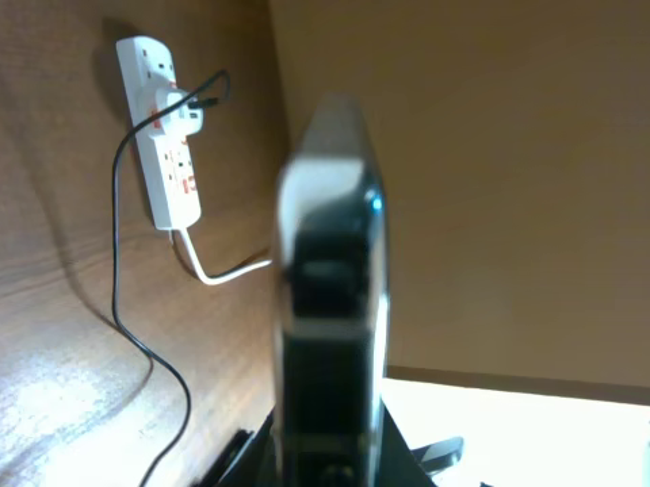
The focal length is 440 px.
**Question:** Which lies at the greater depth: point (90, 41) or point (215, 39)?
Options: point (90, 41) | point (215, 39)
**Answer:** point (215, 39)

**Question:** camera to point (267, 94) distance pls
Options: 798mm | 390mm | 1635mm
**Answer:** 798mm

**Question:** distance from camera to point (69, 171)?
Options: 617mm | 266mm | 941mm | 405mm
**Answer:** 405mm

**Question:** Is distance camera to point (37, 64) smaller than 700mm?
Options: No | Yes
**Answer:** Yes

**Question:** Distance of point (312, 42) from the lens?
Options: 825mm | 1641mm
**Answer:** 825mm

